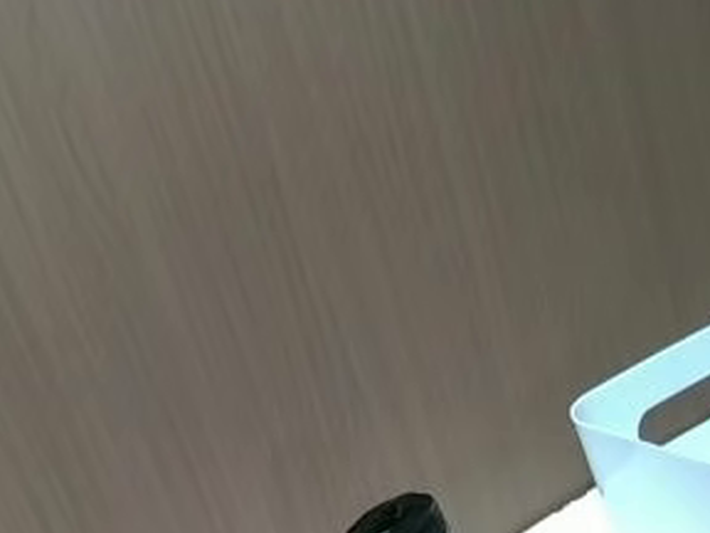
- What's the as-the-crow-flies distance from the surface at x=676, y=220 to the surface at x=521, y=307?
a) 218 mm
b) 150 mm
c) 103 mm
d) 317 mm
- b
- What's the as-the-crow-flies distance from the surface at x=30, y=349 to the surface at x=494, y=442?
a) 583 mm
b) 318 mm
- b
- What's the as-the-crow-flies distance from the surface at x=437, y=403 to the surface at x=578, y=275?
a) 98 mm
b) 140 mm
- b
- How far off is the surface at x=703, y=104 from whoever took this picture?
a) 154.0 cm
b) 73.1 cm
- b
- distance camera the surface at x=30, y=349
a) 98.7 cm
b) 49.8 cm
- b
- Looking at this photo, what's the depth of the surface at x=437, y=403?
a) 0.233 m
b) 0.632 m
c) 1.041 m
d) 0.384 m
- b
